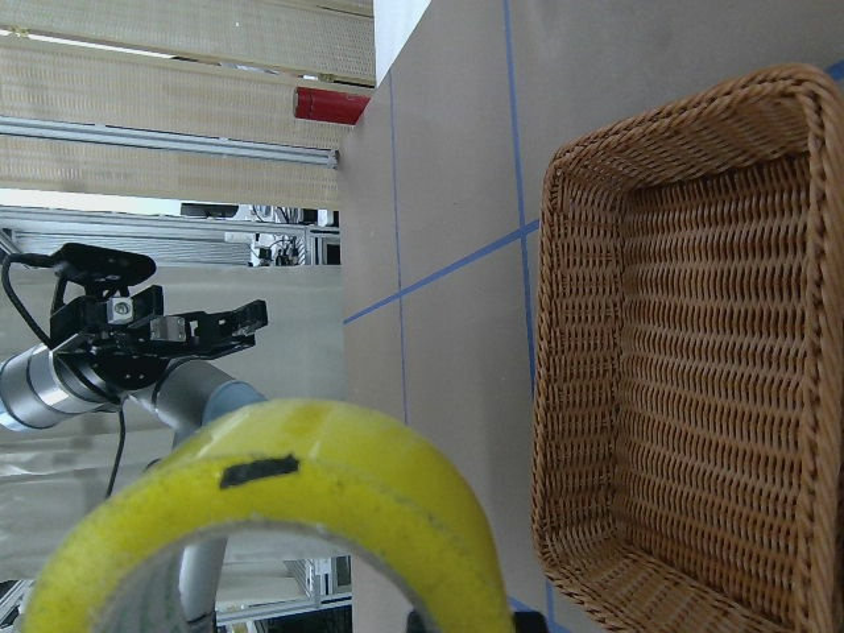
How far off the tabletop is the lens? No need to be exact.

0.33 meters

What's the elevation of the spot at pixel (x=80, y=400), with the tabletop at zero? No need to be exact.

0.42 meters

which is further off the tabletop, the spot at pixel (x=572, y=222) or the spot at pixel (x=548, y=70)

The spot at pixel (x=572, y=222)

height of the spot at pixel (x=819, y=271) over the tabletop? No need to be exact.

0.07 meters

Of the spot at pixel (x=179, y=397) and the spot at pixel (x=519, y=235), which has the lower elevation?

The spot at pixel (x=519, y=235)

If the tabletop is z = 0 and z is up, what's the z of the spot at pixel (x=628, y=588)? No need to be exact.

0.04 meters

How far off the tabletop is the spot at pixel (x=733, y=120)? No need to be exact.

0.06 meters

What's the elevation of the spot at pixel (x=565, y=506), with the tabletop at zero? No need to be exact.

0.05 meters

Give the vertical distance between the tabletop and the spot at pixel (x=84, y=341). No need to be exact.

0.41 meters

